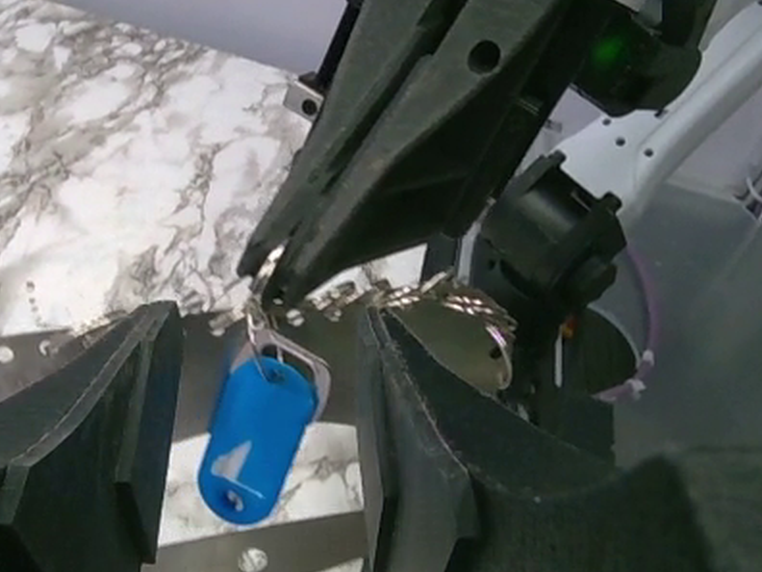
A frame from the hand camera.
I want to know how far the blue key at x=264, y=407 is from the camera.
About 17.7 cm.
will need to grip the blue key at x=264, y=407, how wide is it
Around 2.1 cm, I'd say.
